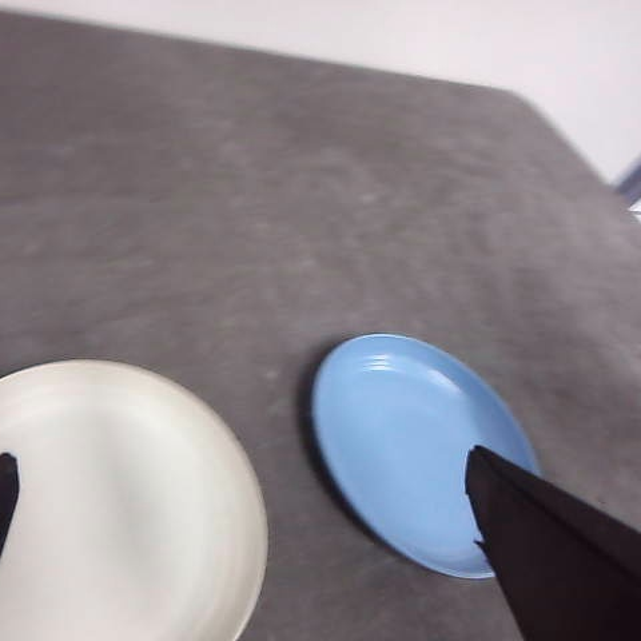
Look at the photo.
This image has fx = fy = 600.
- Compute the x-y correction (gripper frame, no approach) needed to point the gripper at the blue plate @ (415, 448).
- The sideways and vertical offset from the gripper's axis to the blue plate @ (415, 448) is 13.6 cm right and 19.5 cm down.
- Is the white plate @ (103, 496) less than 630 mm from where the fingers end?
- yes
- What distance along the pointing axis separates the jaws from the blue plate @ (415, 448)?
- In the gripper's forward direction, the gap from the tips to the blue plate @ (415, 448) measures 31.5 cm.
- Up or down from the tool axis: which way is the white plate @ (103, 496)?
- For pointing at the white plate @ (103, 496), the required vertical shift in gripper coordinates is down.
